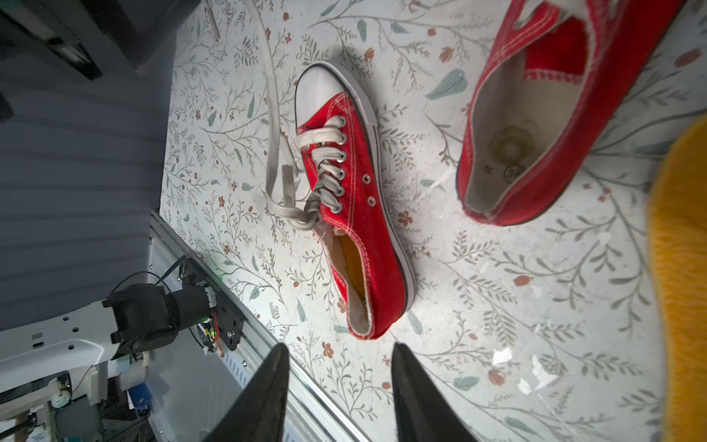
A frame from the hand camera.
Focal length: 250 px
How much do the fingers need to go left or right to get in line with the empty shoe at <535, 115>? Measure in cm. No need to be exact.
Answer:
Estimate: 13 cm to the right.
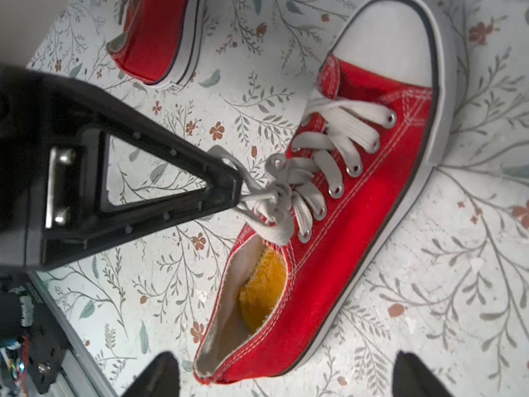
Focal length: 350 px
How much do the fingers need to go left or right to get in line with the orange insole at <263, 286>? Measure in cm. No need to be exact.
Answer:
Estimate: 2 cm to the left.
